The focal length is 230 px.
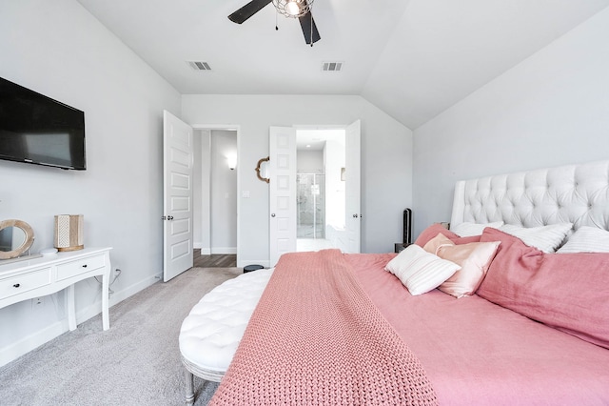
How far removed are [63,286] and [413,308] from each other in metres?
2.17

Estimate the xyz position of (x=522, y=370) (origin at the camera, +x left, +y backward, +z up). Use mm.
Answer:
(-634, -660, -485)

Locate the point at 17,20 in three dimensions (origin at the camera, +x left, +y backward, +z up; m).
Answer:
(1.97, -1.56, 1.25)

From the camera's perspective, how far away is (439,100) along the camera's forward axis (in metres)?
2.60

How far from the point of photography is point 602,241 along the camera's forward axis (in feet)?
3.41

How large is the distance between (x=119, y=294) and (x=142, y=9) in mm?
2729

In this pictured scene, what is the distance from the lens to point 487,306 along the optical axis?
1083mm

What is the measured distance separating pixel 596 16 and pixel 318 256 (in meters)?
2.23

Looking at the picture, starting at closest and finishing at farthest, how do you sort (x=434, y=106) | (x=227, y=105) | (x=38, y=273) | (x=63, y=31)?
1. (x=38, y=273)
2. (x=63, y=31)
3. (x=434, y=106)
4. (x=227, y=105)

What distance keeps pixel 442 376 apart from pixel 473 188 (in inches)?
77.0

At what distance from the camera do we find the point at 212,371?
93 cm

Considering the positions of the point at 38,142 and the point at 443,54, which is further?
the point at 443,54

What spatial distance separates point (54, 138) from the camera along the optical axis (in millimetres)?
1701

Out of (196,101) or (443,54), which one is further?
(196,101)

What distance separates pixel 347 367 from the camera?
645 millimetres

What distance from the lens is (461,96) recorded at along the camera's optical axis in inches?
92.5

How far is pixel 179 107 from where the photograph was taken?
11.6ft

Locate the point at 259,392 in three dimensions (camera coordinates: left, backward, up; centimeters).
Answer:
(12, -60, -50)

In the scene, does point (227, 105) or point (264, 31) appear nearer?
point (264, 31)

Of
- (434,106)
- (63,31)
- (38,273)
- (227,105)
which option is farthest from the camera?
(227,105)

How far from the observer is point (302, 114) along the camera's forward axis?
3.62m

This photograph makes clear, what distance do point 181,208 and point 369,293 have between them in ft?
9.62

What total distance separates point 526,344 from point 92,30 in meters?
3.68
